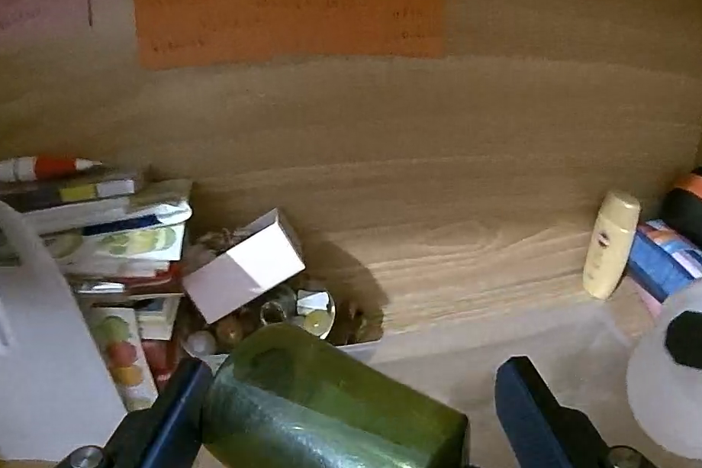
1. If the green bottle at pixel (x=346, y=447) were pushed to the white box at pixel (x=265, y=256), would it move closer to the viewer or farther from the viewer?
farther
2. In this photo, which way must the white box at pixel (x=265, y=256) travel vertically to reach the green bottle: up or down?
down
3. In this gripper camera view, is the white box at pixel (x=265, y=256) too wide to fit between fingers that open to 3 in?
no
